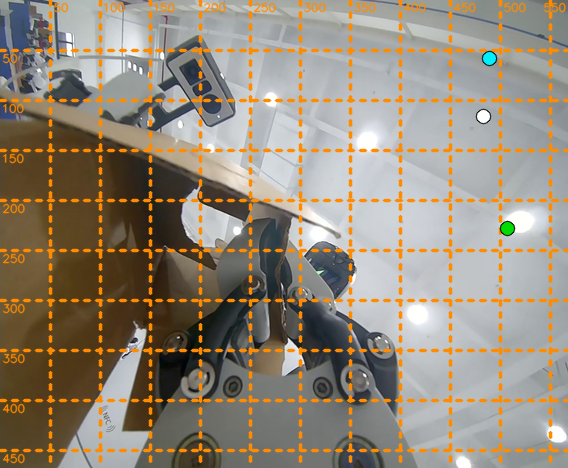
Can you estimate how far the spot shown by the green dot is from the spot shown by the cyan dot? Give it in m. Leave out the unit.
4.20
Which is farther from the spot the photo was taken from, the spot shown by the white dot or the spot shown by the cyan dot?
spot shown by the white dot
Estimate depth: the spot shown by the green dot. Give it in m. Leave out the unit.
5.33
